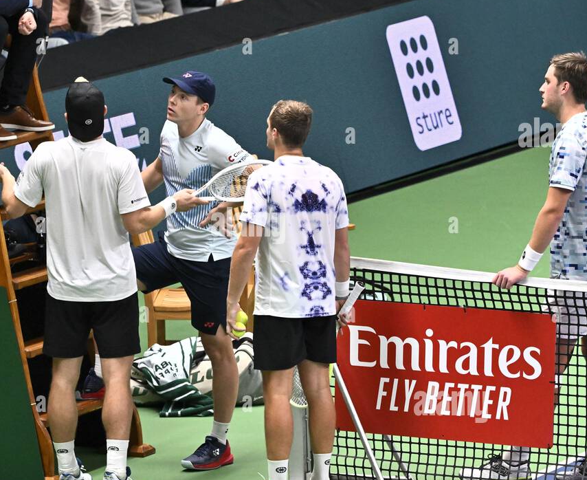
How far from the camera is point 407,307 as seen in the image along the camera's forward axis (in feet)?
23.2

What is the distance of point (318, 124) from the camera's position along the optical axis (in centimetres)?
1324

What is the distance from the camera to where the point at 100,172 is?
699 cm

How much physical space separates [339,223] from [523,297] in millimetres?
3271

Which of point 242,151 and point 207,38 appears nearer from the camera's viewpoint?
point 242,151

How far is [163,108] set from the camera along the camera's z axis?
11955mm

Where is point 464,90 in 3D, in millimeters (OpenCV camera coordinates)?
(1715, -1496, 14580)

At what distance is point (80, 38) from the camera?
12331 millimetres

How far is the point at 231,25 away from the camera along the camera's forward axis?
12.8 metres

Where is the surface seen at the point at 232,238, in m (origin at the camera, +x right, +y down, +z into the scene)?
(-0.32, -0.01, 7.65)

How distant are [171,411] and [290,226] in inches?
88.4

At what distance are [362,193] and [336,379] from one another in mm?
6619

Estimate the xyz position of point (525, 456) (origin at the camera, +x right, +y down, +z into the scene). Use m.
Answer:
(1.18, 1.11, 7.42)

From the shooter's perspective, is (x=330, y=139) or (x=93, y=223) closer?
(x=93, y=223)

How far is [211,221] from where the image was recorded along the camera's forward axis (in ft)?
24.2

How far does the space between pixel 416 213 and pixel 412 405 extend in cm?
594

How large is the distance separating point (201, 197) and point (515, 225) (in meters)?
5.69

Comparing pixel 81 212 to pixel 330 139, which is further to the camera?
pixel 330 139

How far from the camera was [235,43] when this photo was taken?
1265cm

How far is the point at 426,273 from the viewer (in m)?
7.03

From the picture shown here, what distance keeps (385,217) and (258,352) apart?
242 inches
